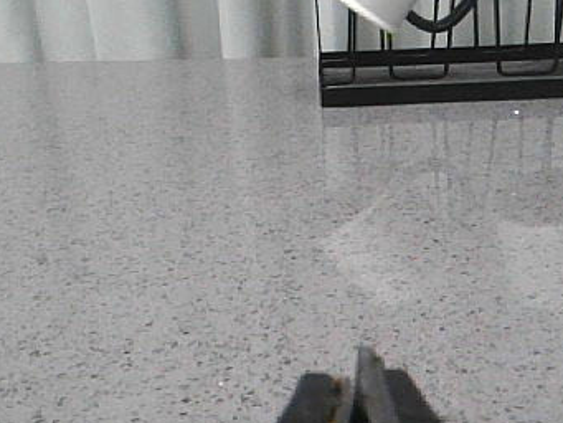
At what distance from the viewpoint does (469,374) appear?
0.27 meters

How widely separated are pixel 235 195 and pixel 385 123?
6.02 inches

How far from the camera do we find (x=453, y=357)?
27.5cm

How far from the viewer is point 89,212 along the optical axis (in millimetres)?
428

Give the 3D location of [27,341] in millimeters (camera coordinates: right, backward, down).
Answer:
(-94, -310, 48)

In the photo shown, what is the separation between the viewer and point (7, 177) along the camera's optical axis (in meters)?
0.49

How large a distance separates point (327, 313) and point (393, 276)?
0.04 metres

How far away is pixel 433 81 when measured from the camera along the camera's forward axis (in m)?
0.65

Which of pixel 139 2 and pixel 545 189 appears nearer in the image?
pixel 545 189

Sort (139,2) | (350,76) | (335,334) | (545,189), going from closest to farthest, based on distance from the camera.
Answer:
1. (335,334)
2. (545,189)
3. (350,76)
4. (139,2)

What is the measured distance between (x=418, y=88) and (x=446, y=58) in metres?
0.13

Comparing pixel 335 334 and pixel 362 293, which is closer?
pixel 335 334

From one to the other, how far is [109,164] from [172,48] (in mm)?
311

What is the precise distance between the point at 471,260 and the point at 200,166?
0.655 ft

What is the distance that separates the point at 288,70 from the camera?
718 mm

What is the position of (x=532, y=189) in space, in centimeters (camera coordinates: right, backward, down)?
(13.2, -41.7, -1.2)

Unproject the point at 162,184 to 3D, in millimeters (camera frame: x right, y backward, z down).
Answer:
(-66, -461, -15)

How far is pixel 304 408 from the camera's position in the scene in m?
0.10

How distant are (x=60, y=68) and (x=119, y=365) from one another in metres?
0.53

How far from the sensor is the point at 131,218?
0.41 m

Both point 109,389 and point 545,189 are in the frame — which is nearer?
point 109,389

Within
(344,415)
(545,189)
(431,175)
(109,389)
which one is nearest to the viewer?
(344,415)

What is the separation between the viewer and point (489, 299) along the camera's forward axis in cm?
31.1
